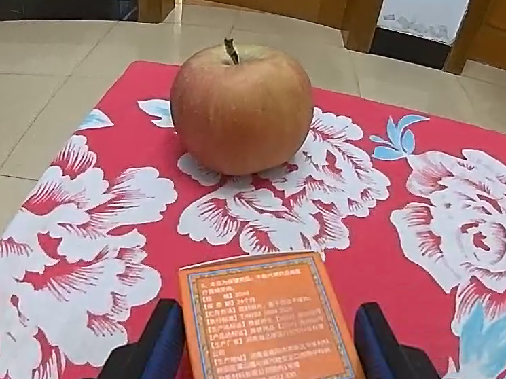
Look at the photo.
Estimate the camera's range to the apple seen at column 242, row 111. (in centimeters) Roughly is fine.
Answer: ~18 cm
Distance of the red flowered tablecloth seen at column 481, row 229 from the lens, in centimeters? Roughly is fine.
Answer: ~21 cm
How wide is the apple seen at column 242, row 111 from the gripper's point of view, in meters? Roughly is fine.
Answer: ~0.07 m
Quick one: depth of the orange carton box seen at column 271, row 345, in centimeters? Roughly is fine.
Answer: ~11 cm
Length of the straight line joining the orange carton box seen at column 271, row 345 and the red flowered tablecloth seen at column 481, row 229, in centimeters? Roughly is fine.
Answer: ~16 cm
